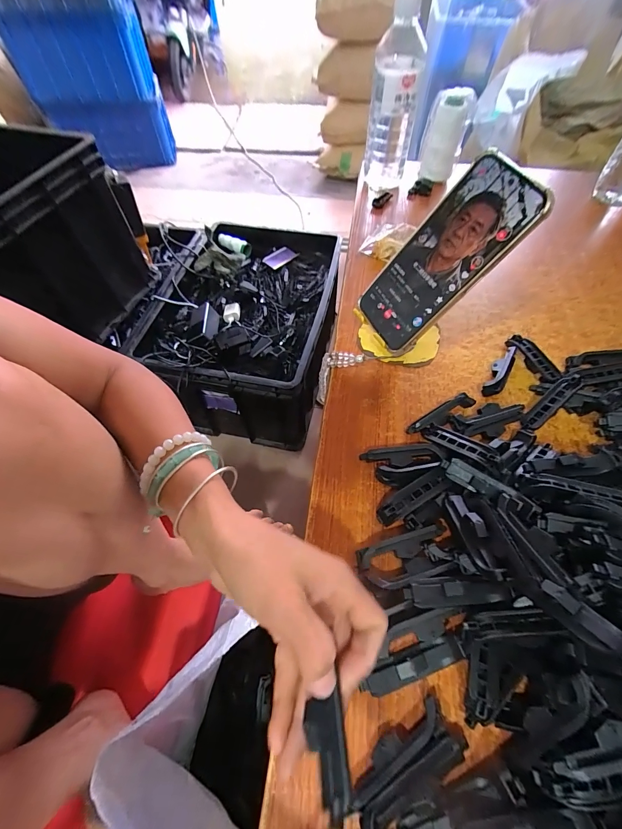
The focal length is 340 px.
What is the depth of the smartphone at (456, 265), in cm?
31.2
